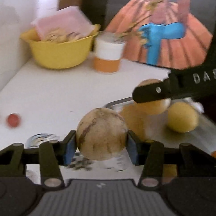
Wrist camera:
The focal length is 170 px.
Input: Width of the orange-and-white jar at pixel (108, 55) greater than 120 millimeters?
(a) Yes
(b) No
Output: (b) No
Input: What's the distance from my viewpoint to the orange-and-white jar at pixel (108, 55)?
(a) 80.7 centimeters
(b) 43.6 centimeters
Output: (b) 43.6 centimeters
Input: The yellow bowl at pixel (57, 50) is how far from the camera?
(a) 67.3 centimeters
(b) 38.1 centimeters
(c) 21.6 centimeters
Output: (b) 38.1 centimeters
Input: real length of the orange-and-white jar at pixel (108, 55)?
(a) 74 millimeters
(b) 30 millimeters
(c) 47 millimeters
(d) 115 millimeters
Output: (d) 115 millimeters
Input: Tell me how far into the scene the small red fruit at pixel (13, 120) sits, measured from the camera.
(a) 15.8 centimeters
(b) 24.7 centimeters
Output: (b) 24.7 centimeters
